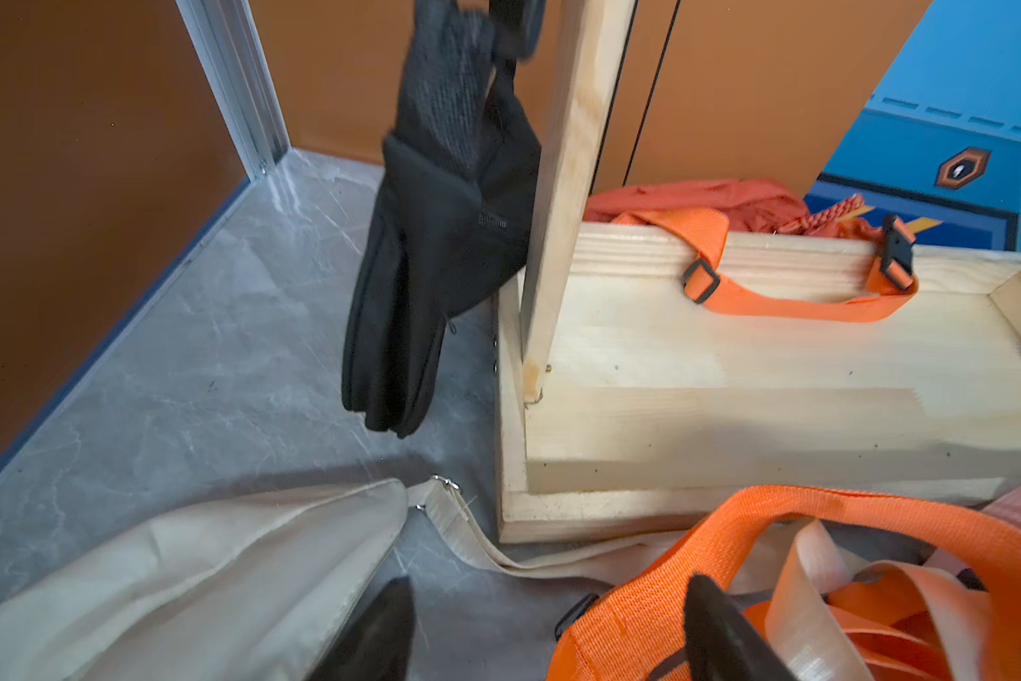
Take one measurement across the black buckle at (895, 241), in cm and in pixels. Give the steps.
Real span ≈ 6.7 cm
Opposite edges: (894, 214), (898, 290)
Span in the image = sqrt((898 - 894)^2 + (290 - 214)^2) = 76 px
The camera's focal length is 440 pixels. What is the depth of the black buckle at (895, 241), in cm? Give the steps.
Depth = focal length * real span / span in the image = 440 * 6.7 / 76 = 38.8 cm
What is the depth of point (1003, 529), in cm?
17.5
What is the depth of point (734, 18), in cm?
38.6
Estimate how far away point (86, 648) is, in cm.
18.2
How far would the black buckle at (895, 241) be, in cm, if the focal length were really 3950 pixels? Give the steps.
Depth = focal length * real span / span in the image = 3950 * 6.7 / 76 = 348.2 cm
